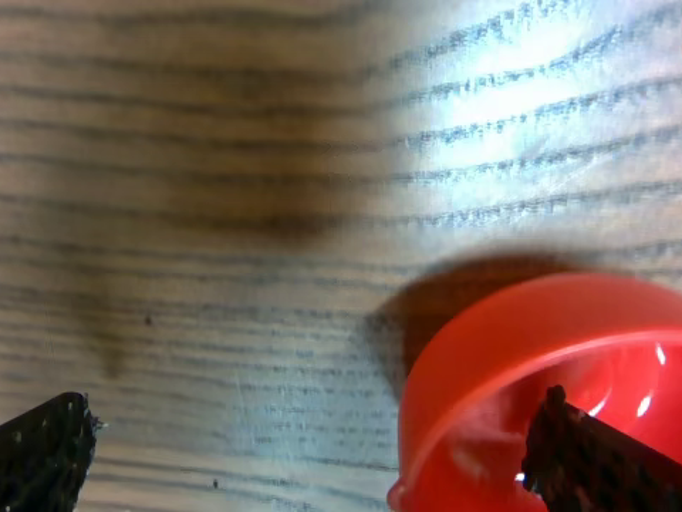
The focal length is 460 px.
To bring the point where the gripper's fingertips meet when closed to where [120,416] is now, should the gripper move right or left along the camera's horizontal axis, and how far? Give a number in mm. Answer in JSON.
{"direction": "left", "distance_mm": 48}

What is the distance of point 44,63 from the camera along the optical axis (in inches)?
3.34

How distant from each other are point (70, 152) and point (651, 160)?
11.2 cm

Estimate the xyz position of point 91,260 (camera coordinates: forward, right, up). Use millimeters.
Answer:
(96, -54, -1)

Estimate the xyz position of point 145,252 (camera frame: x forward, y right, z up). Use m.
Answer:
(0.095, -0.041, 0.001)

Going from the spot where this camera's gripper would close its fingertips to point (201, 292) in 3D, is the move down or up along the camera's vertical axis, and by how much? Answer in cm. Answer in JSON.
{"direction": "up", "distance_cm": 2.6}

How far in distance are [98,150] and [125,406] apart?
0.060 meters

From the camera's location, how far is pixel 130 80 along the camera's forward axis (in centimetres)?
8.5

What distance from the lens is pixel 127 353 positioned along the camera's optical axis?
10.3cm

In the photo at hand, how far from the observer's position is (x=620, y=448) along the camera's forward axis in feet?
0.242

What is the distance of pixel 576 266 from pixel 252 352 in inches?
2.76

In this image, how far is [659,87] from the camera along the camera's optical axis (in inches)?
3.31

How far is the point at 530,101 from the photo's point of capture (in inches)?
3.35

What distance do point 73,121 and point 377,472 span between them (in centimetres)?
10.2

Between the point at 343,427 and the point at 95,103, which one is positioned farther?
the point at 343,427

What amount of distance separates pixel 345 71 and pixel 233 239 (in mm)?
39

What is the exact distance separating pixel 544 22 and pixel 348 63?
0.113 feet

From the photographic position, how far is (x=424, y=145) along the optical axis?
0.088 m

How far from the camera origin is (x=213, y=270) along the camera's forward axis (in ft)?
0.316

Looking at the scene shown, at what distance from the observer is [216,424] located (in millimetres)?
108

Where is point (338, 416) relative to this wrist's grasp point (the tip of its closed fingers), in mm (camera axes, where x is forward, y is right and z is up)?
(11, 5, -3)

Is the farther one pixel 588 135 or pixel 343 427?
pixel 343 427

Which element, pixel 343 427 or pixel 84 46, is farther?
pixel 343 427

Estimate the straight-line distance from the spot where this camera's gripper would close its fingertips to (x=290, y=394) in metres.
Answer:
0.012

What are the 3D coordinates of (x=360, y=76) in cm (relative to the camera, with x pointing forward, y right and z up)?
(8.4, 0.3, 3.3)
